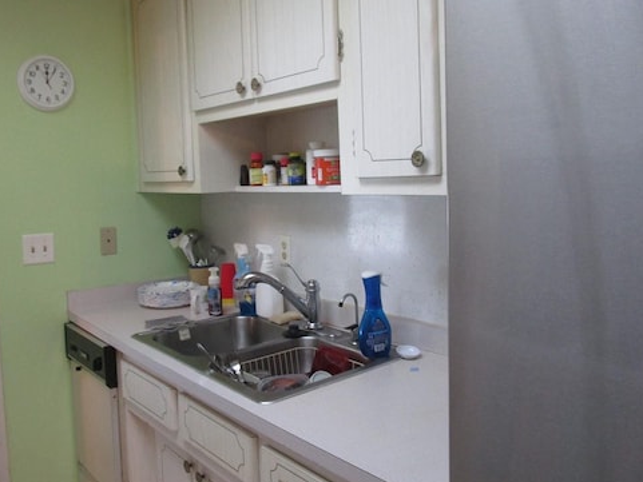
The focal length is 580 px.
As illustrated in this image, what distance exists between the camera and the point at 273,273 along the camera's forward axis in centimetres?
217

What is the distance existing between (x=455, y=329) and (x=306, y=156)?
1.13 m

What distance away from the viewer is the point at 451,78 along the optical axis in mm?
709

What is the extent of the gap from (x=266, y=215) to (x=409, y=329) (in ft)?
2.65

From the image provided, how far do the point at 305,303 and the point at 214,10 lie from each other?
1.01 m

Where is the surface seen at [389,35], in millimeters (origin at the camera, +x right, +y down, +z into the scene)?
(150, -454, 1274)

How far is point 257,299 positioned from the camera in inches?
81.1

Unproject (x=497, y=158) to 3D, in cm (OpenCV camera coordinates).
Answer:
(20, -9, 67)

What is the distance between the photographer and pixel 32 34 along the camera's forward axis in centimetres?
214

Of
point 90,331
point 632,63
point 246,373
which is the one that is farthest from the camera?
point 90,331

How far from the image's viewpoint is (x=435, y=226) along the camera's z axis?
1627 mm

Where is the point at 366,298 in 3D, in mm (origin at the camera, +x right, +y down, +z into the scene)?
(121, 153, 1584)

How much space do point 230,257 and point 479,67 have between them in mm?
1918

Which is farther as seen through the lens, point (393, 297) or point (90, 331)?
point (90, 331)

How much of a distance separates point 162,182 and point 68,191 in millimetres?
376

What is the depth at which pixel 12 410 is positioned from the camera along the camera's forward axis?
2.21 m

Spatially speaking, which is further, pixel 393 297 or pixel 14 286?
pixel 14 286

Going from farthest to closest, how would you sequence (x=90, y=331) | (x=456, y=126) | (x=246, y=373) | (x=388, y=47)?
(x=90, y=331) → (x=246, y=373) → (x=388, y=47) → (x=456, y=126)

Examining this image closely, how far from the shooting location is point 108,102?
7.68 ft

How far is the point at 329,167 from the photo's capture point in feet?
5.43

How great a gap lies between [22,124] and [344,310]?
140 cm

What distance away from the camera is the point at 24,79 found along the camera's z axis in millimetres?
2124

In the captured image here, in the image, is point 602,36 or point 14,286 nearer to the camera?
point 602,36
